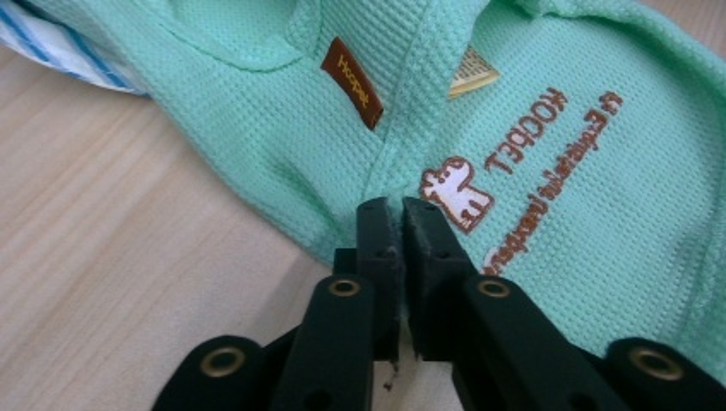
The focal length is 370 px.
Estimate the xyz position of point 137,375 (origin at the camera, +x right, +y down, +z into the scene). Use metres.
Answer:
(-0.064, 0.048, 0.105)

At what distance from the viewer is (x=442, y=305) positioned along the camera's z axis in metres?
0.076

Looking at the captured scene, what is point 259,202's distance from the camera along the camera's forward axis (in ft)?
0.351

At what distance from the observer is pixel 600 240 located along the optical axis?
0.108 metres

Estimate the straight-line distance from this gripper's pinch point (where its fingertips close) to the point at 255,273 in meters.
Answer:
0.045

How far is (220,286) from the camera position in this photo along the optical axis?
0.372 ft

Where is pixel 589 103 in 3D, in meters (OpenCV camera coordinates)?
(0.084, -0.038, 0.136)

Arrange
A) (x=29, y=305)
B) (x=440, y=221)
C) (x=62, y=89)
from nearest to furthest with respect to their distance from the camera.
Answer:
1. (x=440, y=221)
2. (x=29, y=305)
3. (x=62, y=89)

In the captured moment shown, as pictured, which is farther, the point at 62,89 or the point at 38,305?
the point at 62,89

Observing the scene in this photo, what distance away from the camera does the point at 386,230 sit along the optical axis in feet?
0.282

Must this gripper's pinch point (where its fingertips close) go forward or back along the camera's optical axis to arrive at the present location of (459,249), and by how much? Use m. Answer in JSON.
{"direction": "back", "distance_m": 0.035}

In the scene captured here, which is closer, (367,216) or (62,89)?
(367,216)

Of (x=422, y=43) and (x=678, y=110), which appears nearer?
(x=422, y=43)

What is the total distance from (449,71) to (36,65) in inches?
5.84

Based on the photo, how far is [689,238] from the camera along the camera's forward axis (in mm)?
113

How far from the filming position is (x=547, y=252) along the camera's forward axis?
4.08 inches

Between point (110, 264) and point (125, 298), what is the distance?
0.040 feet

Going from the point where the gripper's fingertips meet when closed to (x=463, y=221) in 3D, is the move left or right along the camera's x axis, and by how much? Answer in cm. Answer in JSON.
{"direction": "right", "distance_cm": 1.9}

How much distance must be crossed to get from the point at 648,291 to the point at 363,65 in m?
0.104

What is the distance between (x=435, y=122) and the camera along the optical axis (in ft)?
0.347

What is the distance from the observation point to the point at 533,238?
0.105 m

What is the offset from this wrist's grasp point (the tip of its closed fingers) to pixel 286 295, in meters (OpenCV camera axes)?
(-0.033, 0.020, 0.000)

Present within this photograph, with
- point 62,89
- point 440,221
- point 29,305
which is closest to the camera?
point 440,221

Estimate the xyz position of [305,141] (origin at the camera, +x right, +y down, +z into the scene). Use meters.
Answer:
(-0.017, -0.020, 0.113)

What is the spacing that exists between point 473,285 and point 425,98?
0.057m

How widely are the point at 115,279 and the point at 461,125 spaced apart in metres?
0.119

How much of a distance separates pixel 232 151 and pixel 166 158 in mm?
34
